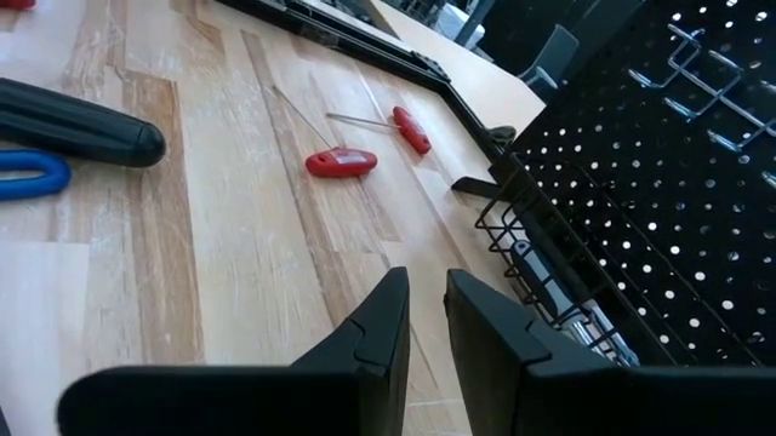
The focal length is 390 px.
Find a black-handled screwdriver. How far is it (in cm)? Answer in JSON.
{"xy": [55, 122], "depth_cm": 19.0}
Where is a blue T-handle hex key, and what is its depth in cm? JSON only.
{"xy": [17, 159], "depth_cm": 18.2}
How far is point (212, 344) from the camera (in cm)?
18.0
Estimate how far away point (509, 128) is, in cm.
58.6
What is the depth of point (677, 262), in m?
0.32
